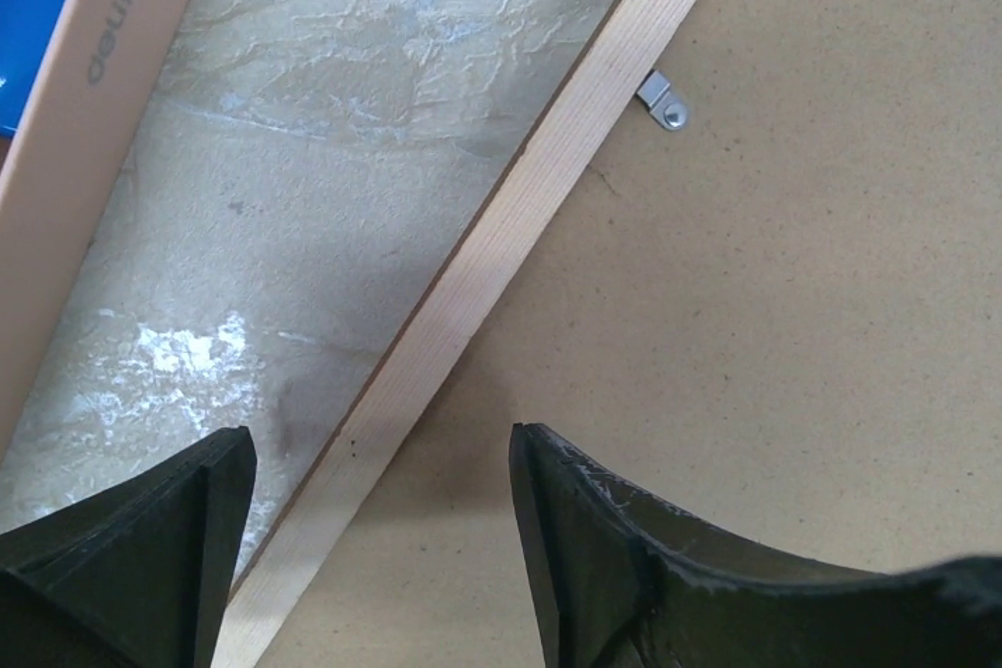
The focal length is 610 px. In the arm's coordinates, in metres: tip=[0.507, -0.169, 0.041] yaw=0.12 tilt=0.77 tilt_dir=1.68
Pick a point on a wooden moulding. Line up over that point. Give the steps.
Wooden moulding: at (640, 24)
Where the gripper would land: (384, 432)
Offset right in the image ≈ 0.060 m
Offset up in the image ≈ 0.100 m
Image right, in the arm's axes = (cos(yaw), sin(yaw)) = (cos(0.12), sin(0.12)) = (0.993, 0.120)
Image up, in the arm's axes = (-sin(yaw), cos(yaw)) = (-0.120, 0.993)
Move = offset right × image right + offset up × image up = 0.060 × (0.993, 0.120) + 0.100 × (-0.120, 0.993) = (0.048, 0.106) m
Target = tip + move = (0.507, -0.169) + (0.048, 0.106) = (0.555, -0.063) m
Distance to move = √(0.048² + 0.106²) = 0.116 m
Lined up before moving (within 0.02 m)? 0.116 ≥ 0.02, so no
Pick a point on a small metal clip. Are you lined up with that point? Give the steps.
Small metal clip: at (668, 108)
Where the gripper would land: (384, 432)
Offset right in the image ≈ 0.073 m
Offset up in the image ≈ 0.085 m
Image right, in the arm's axes = (cos(yaw), sin(yaw)) = (cos(0.12), sin(0.12)) = (0.993, 0.120)
Image up, in the arm's axes = (-sin(yaw), cos(yaw)) = (-0.120, 0.993)
Move = offset right × image right + offset up × image up = 0.073 × (0.993, 0.120) + 0.085 × (-0.120, 0.993) = (0.062, 0.093) m
Target = tip + move = (0.507, -0.169) + (0.062, 0.093) = (0.569, -0.076) m
Distance to move = √(0.062² + 0.093²) = 0.112 m
Lined up (within 0.02 m)? 0.112 ≥ 0.02, so no
